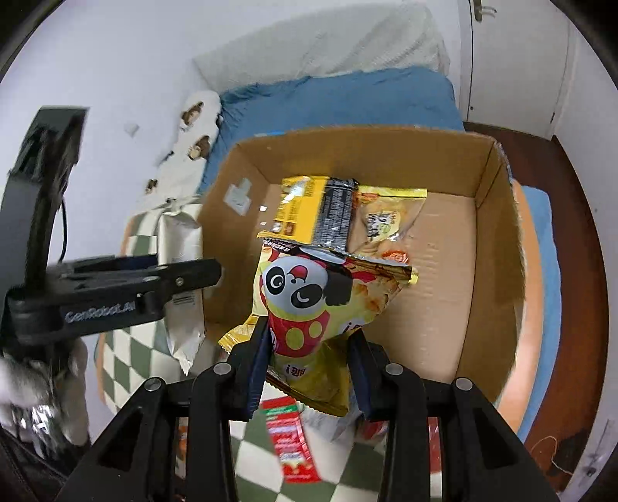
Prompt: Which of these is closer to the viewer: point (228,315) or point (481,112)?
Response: Point (228,315).

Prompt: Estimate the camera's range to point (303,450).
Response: ~236 millimeters.

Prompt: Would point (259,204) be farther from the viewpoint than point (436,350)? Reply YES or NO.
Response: YES.

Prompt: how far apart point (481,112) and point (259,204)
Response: ~1751 millimeters.

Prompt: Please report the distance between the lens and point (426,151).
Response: ~208 millimeters.

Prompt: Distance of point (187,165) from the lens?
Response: ~1034 millimeters.

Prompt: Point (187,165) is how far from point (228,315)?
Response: ~1025 millimeters.

